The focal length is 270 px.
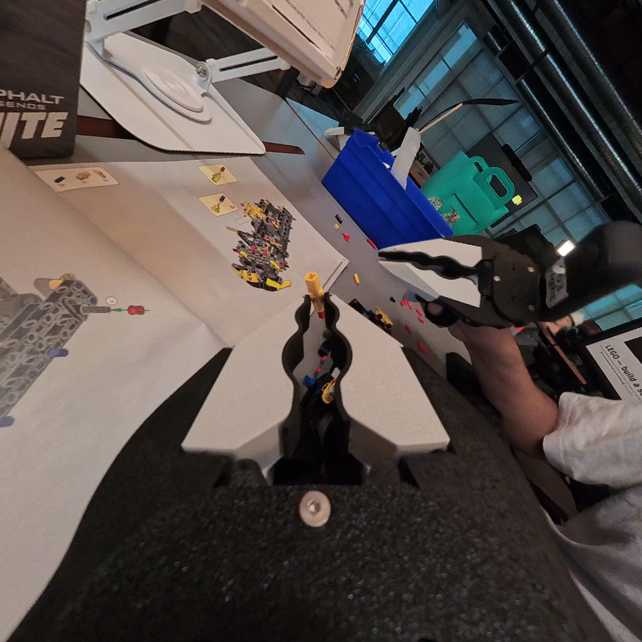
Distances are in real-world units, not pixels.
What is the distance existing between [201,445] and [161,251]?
0.172m

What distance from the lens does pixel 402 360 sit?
90 millimetres

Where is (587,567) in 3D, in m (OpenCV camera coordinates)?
(0.284, 0.263, 0.288)

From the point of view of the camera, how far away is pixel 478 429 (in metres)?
0.068

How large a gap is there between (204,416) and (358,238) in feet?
1.526

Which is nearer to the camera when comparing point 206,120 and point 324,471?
point 324,471

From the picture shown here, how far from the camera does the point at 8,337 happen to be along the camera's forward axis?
11.0 centimetres

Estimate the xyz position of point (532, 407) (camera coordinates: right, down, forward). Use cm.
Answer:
(27.4, 11.1, 34.9)

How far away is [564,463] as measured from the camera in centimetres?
34.5

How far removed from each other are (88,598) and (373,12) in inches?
297.73

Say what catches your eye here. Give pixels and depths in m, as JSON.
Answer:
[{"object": "open instruction booklet", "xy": [167, 236], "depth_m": 0.201}, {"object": "blue bin", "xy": [382, 198], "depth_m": 0.478}]

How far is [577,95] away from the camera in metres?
4.015

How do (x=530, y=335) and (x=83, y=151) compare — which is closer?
(x=83, y=151)

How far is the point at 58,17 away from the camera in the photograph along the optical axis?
5.07 inches

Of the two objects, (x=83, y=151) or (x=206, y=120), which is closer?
(x=83, y=151)

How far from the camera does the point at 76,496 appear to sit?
10.3 centimetres

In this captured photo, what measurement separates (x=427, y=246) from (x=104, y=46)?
370mm

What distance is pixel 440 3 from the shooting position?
4.957 metres
